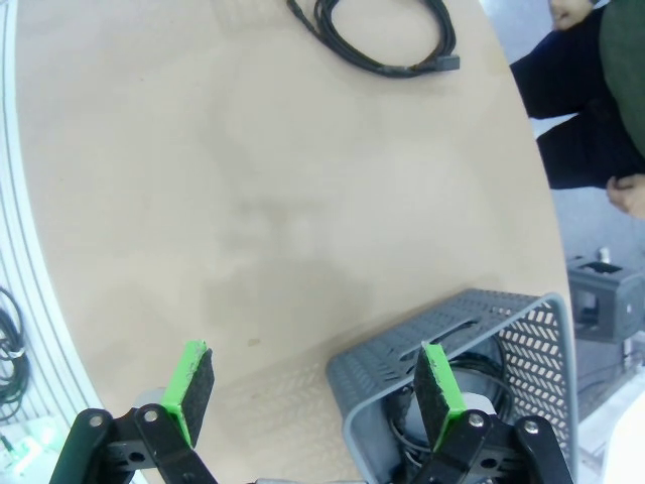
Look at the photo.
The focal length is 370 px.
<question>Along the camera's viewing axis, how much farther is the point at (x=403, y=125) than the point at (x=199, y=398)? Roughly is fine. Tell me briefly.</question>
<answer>It's 10 inches farther away.</answer>
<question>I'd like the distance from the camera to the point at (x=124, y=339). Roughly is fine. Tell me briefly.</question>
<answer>Depth: 13 inches.</answer>
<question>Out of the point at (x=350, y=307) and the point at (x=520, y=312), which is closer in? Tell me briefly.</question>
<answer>The point at (x=520, y=312) is closest.</answer>
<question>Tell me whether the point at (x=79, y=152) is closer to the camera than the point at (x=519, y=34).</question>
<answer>yes</answer>
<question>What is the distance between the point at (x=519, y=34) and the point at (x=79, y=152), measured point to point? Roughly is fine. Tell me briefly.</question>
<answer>Looks like 72 inches.</answer>
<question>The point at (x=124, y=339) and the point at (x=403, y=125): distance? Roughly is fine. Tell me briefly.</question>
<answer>15 inches</answer>
